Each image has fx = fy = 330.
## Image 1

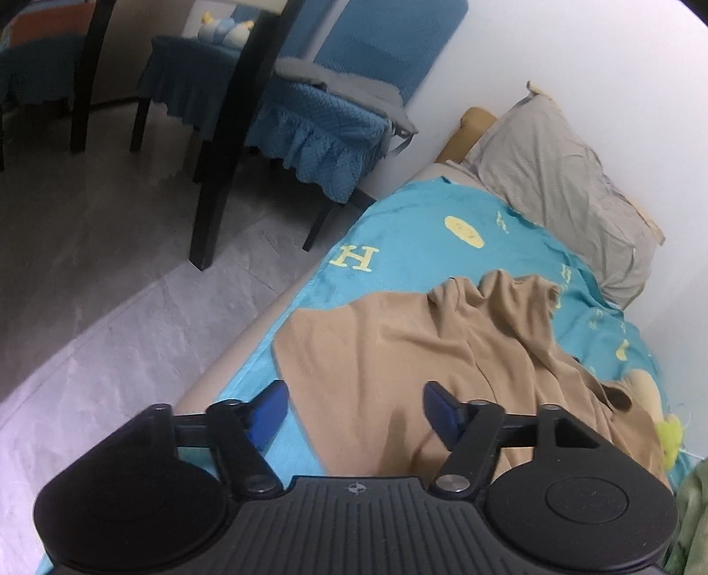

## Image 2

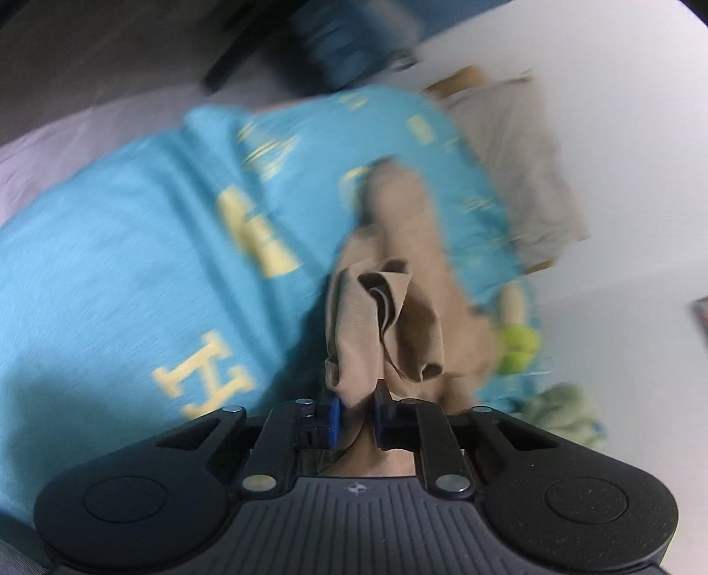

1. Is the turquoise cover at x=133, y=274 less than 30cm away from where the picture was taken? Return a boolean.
true
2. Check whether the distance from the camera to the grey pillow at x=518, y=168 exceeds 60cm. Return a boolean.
true
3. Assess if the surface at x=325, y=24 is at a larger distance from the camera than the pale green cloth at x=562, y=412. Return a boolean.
true
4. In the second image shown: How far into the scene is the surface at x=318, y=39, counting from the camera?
73.9cm
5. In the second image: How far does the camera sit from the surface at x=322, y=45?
75.4cm
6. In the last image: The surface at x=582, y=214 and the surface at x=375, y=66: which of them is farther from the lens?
the surface at x=582, y=214
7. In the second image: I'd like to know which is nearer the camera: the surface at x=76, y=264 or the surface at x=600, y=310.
the surface at x=76, y=264
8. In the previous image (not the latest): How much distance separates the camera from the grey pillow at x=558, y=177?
70.2cm
